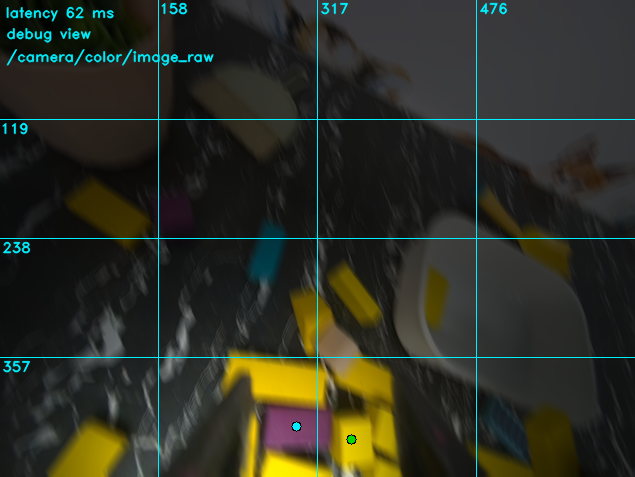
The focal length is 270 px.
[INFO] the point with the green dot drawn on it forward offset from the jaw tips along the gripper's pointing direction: 66 millimeters
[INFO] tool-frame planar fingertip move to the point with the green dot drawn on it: right 23 millimeters, down 158 millimeters
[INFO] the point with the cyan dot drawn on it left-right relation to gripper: left
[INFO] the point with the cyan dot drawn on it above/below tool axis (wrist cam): down 151 millimeters
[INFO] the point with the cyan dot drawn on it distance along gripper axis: 71 millimeters
